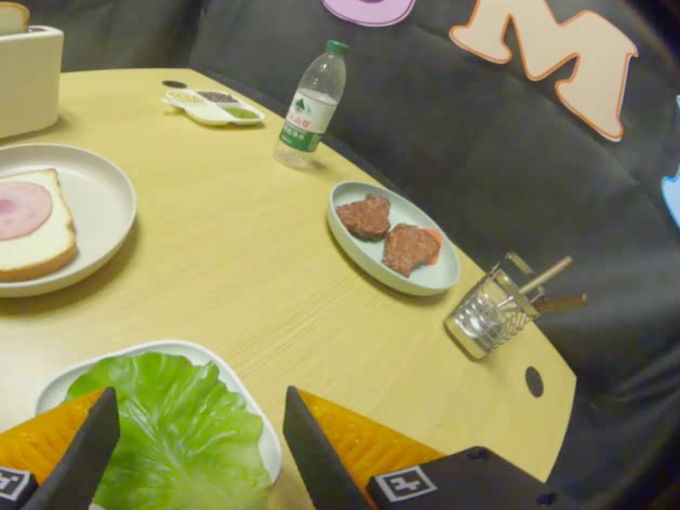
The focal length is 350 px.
Query: The small divided tray seen at [213, 106] is how far from the camera? In metres, please.
Result: 0.539 metres
Query: Is the camera closer to the bottle seen at [312, 108] than to the bread slice seen at [18, 252]?
Result: no
Query: what is distance of the round table seen at [208, 268] to the camera
In metres, please.
Result: 0.295 metres
Query: Quick check: how far is the bottle seen at [312, 108] from the bread slice seen at [18, 252]? In metres, please.
Result: 0.408 metres
Query: Camera distance of the surface at [489, 173]? In metres, please.
Result: 0.606 metres
Query: Estimate how far from the lens the surface at [463, 346] is. In metres, please.
Result: 0.393 metres
